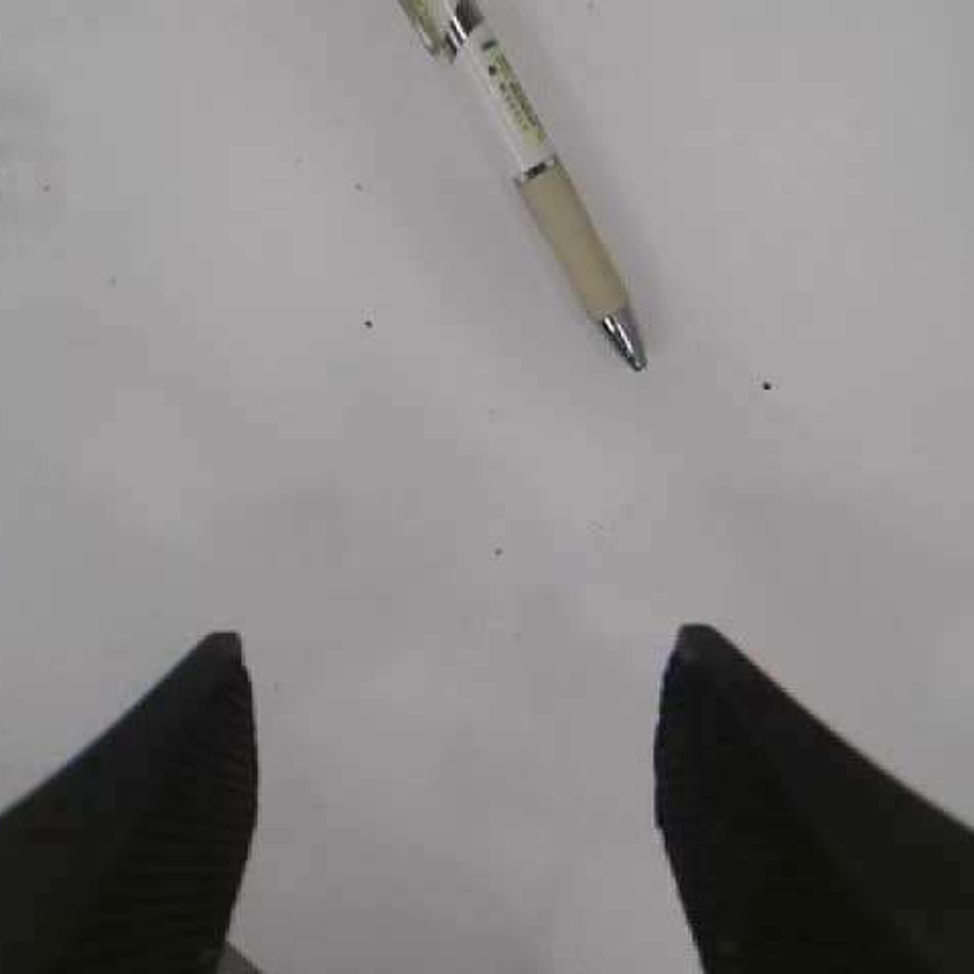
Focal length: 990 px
The gripper must shift which way to line up with the beige grip at pixel (x=559, y=207), left or right? Tell me briefly.
Right, that's it.

Find the left/right offset of the cream-barrelled pen at pixel (x=453, y=29) relative to the tips of the gripper. I need it in centimetres. Tell me briefly.
Maybe 0.3cm right.

To get the beige grip at pixel (x=559, y=207) straight ahead of the gripper, up or down in its camera view? Tell me briefly.
Up from the camera's view.

With 7cm more along my pointing direction, would I still be short of the cream-barrelled pen at pixel (x=453, y=29)? (Y/N)
Y

